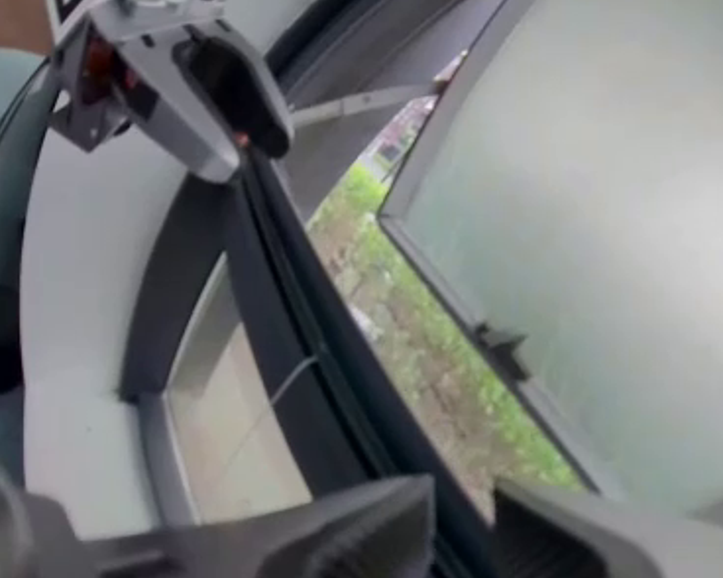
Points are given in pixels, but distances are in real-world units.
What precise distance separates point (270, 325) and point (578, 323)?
1.249 ft

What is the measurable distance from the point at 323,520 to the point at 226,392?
0.991 metres

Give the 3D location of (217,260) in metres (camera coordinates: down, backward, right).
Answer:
(-0.061, -0.611, -0.290)

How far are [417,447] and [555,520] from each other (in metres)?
0.103

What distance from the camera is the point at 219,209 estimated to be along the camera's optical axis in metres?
0.544

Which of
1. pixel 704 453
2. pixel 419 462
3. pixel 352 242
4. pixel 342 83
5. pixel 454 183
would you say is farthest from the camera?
pixel 352 242

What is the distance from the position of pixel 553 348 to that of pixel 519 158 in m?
0.312

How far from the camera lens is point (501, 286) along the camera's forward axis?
44.0cm

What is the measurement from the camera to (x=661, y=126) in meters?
0.237

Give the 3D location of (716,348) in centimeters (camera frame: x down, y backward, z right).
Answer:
(5.4, -17.7, 40.0)

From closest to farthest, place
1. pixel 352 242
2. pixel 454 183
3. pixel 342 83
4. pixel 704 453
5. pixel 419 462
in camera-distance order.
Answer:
pixel 419 462 < pixel 704 453 < pixel 342 83 < pixel 454 183 < pixel 352 242

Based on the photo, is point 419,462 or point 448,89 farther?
point 448,89

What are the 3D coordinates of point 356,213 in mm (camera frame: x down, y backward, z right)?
(-587, -2364, -49)

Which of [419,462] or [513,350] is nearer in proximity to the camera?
[419,462]

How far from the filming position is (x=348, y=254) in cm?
236.2

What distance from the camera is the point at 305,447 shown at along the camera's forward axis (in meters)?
0.217

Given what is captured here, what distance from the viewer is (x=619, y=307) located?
285mm

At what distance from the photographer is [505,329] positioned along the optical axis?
0.427 m

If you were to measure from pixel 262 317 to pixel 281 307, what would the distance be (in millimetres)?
42

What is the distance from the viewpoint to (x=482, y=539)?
10.9 centimetres

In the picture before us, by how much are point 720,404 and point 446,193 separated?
55.9cm

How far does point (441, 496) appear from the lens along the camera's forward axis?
0.130 meters

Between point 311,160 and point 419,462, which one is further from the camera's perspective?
point 311,160
